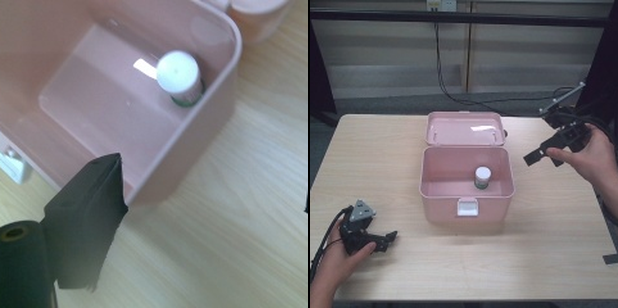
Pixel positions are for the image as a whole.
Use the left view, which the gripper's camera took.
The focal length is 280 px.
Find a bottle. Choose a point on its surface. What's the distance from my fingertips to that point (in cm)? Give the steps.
Where the fingertips would meet: pixel (212, 169), depth ≈ 11.2 cm
Bottle: pixel (180, 77), depth ≈ 25.4 cm
Ahead = object depth − fingertip depth = 25.4 − 11.2 = 14.2 cm
Right of the fingertips ≈ -1.8 cm
Down from the fingertips ≈ -7.6 cm
Total distance = √(ahead² + right² + down²) = √(14.2² + (-1.8)² + (-7.6)²) = 16.2 cm
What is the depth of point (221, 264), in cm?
28.3
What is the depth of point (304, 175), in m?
0.282
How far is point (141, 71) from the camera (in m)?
0.324
